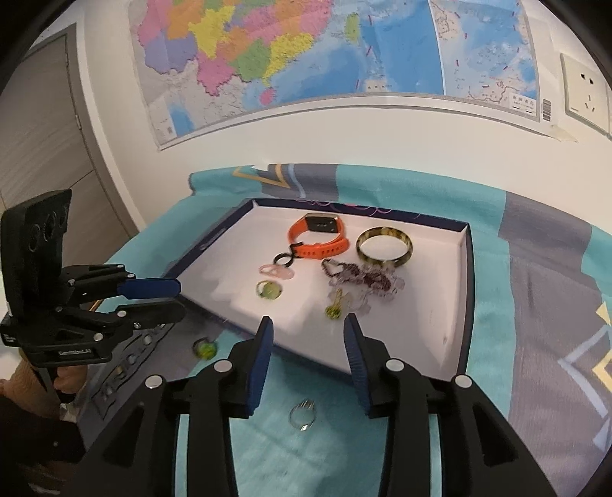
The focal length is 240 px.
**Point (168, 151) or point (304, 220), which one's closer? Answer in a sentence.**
The closer one is point (304, 220).

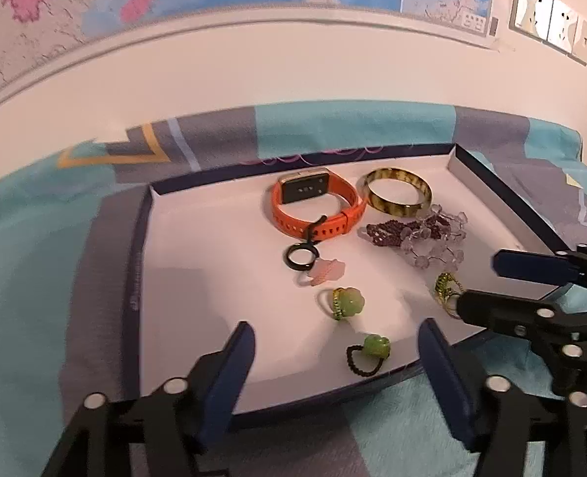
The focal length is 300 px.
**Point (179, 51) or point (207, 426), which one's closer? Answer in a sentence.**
The closer one is point (207, 426).

